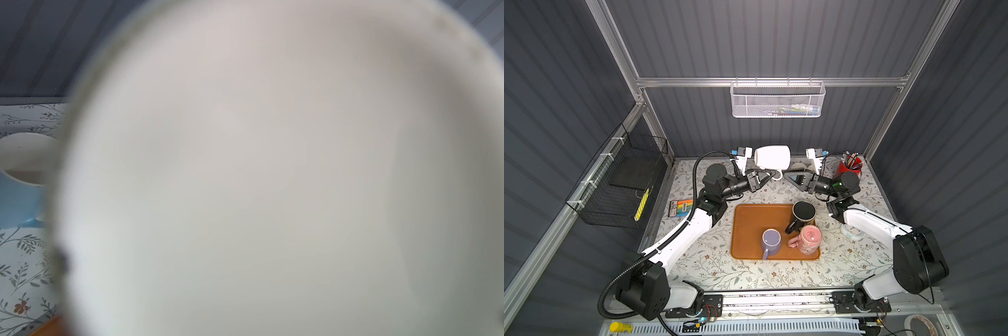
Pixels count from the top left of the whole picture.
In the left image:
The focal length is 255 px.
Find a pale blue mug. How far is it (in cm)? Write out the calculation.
Position in the image: (9, 191)
Opposite edges: (2, 228), (20, 132)
Apparent span = √((20 - 2)² + (228 - 132)²) = 98 px
Real span ≈ 12.1 cm
Depth = focal length · real span / apparent span = 255 · 12.1 / 98 = 31.5 cm
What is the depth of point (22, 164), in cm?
34.0
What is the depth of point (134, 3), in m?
0.53
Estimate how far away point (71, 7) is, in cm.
44.4
